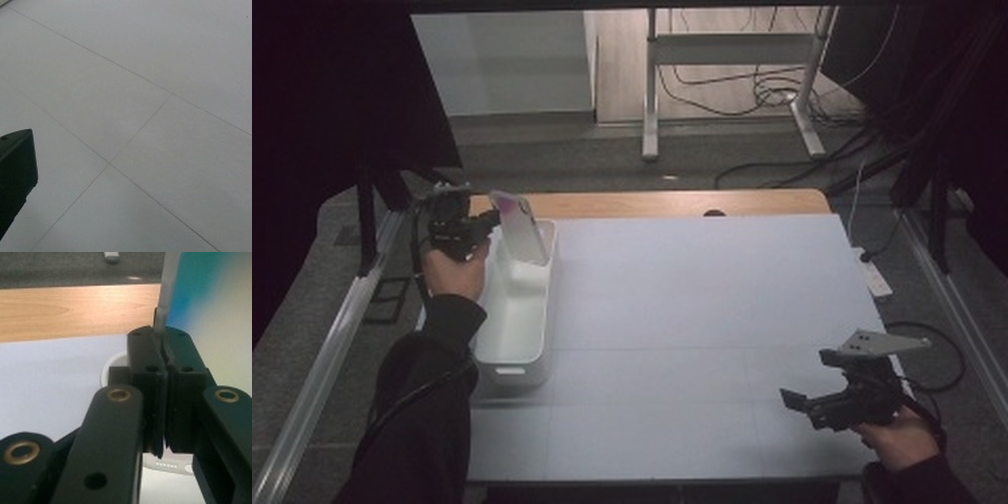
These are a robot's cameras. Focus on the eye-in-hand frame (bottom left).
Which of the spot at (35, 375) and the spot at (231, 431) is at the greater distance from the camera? Between the spot at (35, 375) and the spot at (231, 431), the one lying at greater depth is the spot at (35, 375).
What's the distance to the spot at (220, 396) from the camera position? The z-distance from the camera to the spot at (220, 396) is 7.9 centimetres.
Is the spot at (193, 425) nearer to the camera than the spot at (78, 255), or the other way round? Measured from the camera, the closer of the spot at (78, 255) and the spot at (193, 425) is the spot at (193, 425).
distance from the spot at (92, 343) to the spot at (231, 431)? The spot at (92, 343) and the spot at (231, 431) are 24.0 centimetres apart.
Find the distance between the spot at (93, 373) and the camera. The scene depth at the spot at (93, 373) is 27.4 centimetres.
